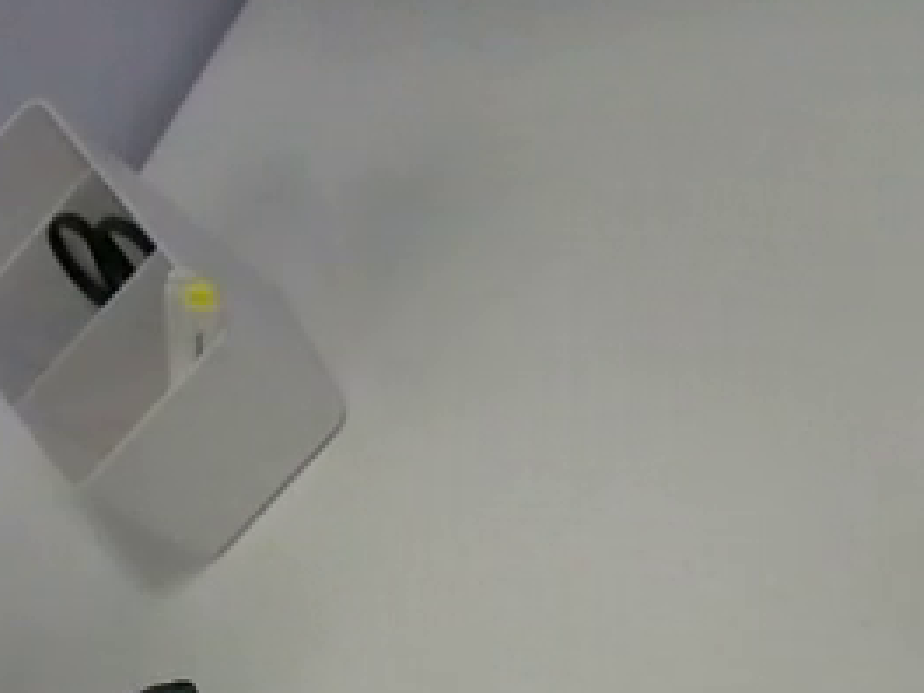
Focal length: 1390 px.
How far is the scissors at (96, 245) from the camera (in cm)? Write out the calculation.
True span ≈ 3.6 cm
Opposite edges: (67, 215), (128, 277)
Span in the image = √((128 - 67)² + (277 - 215)²) = 87 px
Distance = focal length × true span / span in the image = 1390 × 3.6 / 87 = 57.5 cm
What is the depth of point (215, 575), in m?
0.584
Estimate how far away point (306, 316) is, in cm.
64.0
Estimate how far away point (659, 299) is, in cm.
50.4
